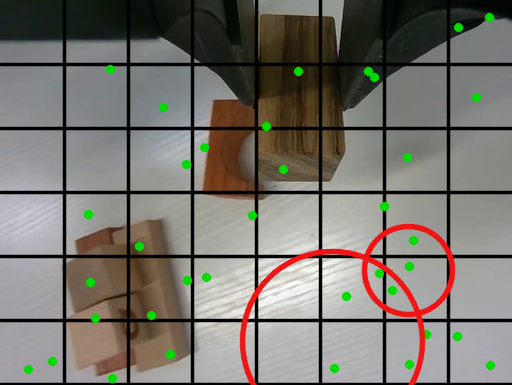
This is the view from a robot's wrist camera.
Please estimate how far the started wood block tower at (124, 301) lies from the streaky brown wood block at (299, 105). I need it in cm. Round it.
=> 18 cm
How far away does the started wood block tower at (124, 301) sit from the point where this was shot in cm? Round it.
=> 23 cm
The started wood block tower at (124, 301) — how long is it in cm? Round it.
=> 9 cm
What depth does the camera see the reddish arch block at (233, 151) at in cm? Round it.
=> 25 cm
